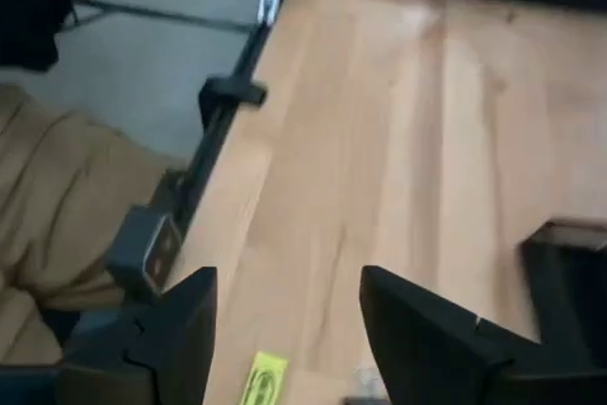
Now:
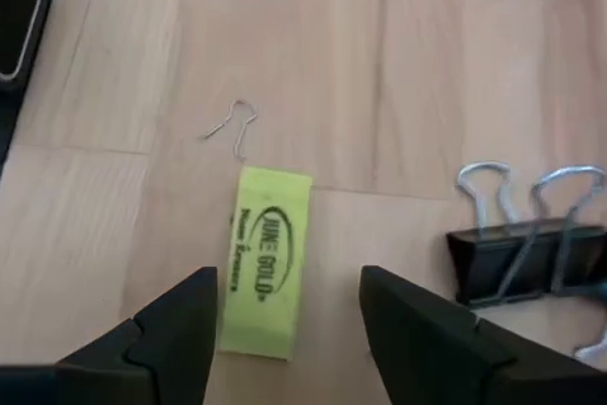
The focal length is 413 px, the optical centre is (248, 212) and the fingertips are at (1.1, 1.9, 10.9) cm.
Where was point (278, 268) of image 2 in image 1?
[265, 400]
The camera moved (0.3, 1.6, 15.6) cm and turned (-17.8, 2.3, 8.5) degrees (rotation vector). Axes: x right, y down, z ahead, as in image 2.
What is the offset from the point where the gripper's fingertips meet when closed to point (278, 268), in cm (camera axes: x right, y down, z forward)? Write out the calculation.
In image 1: (265, 400)
Lens distortion: small, but there's too little parallax to triangulate reliably
Estimated depth: about 11.2 cm
Right of the camera = (x - centre x) * depth / focal length = (278 - 248) * 11.2 / 413 = 0.8 cm
Down from the camera = (y - centre y) * depth / focal length = (268 - 212) * 11.2 / 413 = 1.5 cm
Offset = (right, down, depth) - fingertips = (0.8, 1.5, 11.2) - (1.1, 1.9, 10.9) = (-0.3, -0.4, 0.3) cm
Between the fingers? yes
